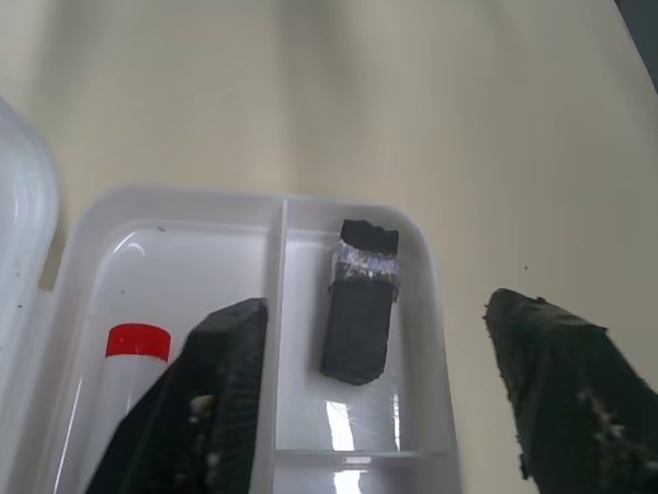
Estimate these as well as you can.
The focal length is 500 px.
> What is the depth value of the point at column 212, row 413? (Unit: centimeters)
6.7 centimeters
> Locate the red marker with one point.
column 136, row 343
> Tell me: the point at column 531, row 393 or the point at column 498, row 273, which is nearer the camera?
the point at column 531, row 393
